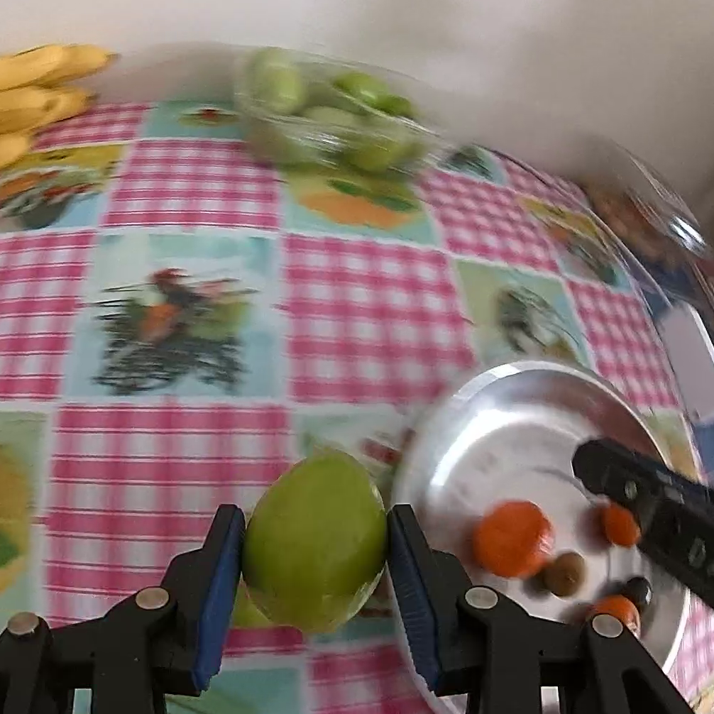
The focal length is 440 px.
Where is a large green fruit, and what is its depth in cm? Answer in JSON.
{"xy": [314, 543], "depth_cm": 10.2}
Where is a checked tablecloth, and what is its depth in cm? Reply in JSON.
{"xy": [370, 301], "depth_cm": 26.2}
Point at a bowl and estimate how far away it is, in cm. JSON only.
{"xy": [484, 429], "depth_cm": 23.6}
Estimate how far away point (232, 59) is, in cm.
30.9
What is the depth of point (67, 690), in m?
0.060
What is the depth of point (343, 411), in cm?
22.8
